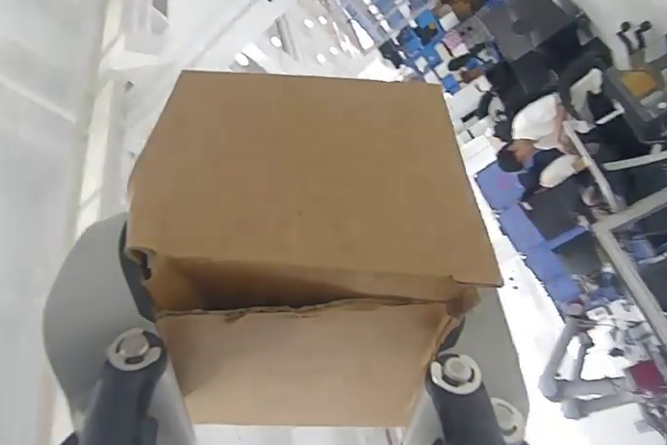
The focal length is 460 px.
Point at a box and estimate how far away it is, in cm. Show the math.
Position in the image: (305, 224)
Edge pixels: (128, 246), (492, 253)
Size in pixels = √((492 − 128)² + (253 − 246)²) = 364 px
Actual size ≈ 7.8 cm
Depth = focal length × actual size / size in pixels = 460 × 7.8 / 364 = 9.9 cm
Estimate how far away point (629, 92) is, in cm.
267.5
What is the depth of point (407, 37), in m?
7.396
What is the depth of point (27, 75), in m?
6.124
